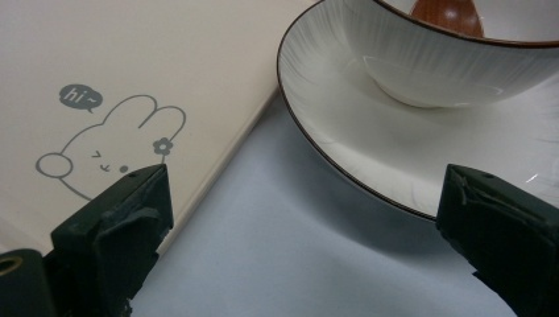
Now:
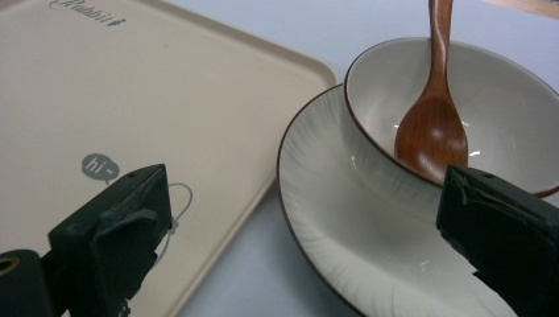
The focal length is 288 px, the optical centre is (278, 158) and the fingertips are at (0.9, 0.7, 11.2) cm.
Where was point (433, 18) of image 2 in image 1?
out of view
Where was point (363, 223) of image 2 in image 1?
[374, 129]
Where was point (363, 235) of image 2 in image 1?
[375, 140]
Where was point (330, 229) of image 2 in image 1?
[339, 134]
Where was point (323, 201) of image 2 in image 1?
[329, 109]
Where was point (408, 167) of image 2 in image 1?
[430, 24]
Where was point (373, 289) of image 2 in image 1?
[392, 187]
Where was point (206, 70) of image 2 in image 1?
out of view
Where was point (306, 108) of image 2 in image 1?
[303, 17]
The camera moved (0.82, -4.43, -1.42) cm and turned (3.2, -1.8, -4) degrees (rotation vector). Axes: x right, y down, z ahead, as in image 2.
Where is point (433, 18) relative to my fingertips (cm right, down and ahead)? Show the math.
Same point in image 1: out of view, so can't triangulate
Depth ≈ 18.0 cm
Right of the camera ≈ 9.8 cm
Down from the camera ≈ -8.9 cm
Offset = (right, down, depth) − fingertips = (9.8, -8.9, 18.0) − (0.9, 0.7, 11.2) = (8.9, -9.6, 6.8) cm
Between the fingers? no
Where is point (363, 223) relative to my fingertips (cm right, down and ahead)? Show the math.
Same point in image 1: (374, 129)
Lens distortion: small
With the camera's turn undone = (374, 129) rotated by (-3.2, 1.8, 4) degrees = (385, 152)
Shift in y = 152 − 223 = -71 px
Pixels from centre = 152 − 158 = -6 px
Depth = (focal length × move down − pixels from centre × move ahead) ÷ shift = (288 × (-4.43) − (-6) × (-1.42)) ÷ (-71) = (-1275.84 − 8.52) ÷ (-71) = -1284.36 ÷ (-71) = 18.1 cm
Right of the camera = (x − centre x) × depth ÷ focal length = (363 − 278) × 18.1 ÷ 288 = 5.3 cm
Down from the camera = (y − centre y) × depth ÷ focal length = (223 − 158) × 18.1 ÷ 288 = 4.1 cm
Offset = (right, down, depth) − fingertips = (5.3, 4.1, 18.1) − (0.9, 0.7, 11.2) = (4.4, 3.4, 6.9) cm
Between the fingers? no
